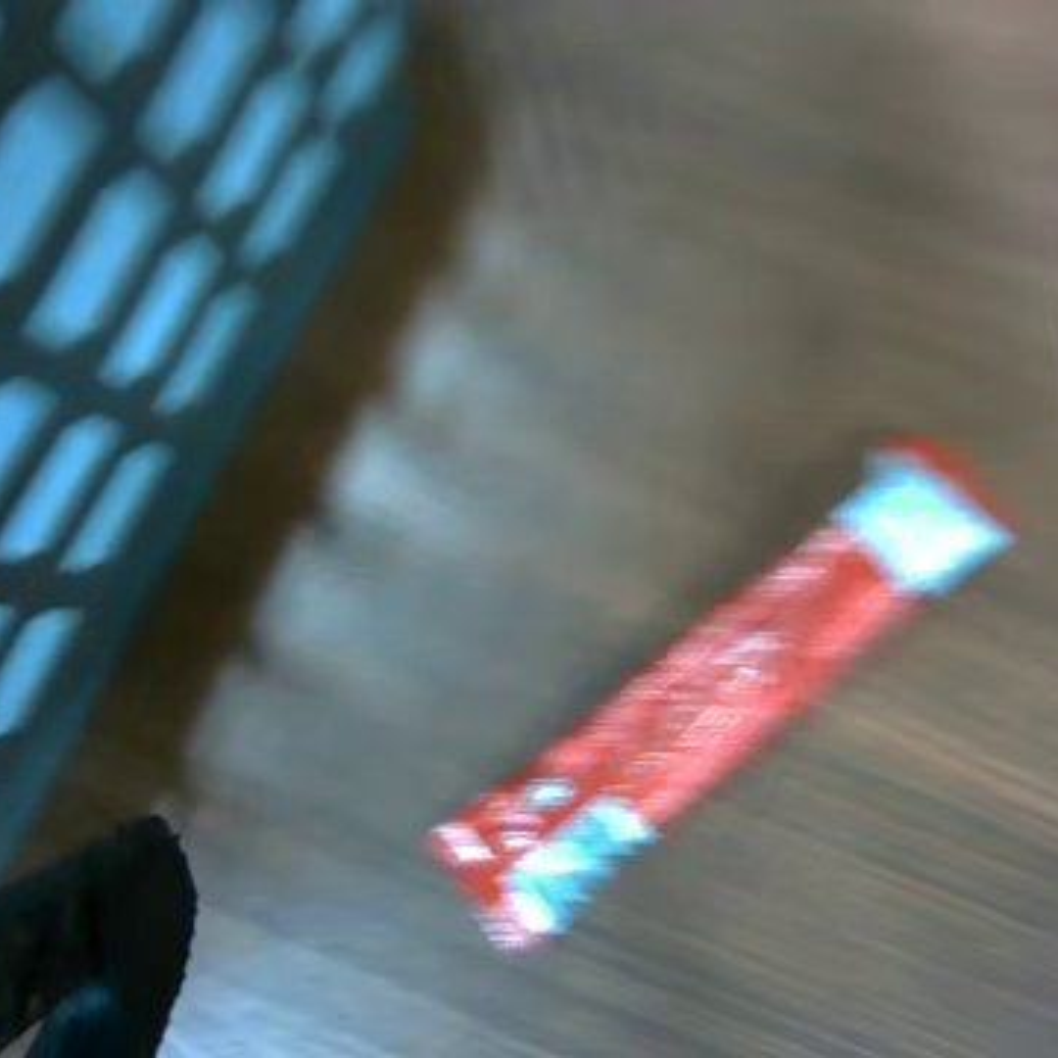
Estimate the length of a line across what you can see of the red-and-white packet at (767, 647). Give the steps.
Actual size ≈ 15.8 cm
Edge pixels: (473, 901), (969, 474)
Apparent size = √((969 - 473)² + (901 - 474)²) = 654 px
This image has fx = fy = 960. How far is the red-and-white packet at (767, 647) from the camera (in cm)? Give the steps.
Distance from the camera = focal length · actual size / apparent size = 960 · 15.8 / 654 = 23.2 cm
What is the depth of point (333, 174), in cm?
21.2
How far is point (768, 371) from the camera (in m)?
0.247
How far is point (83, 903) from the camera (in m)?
0.079
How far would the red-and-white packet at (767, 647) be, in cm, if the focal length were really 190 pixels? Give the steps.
Distance from the camera = focal length · actual size / apparent size = 190 · 15.8 / 654 = 4.6 cm
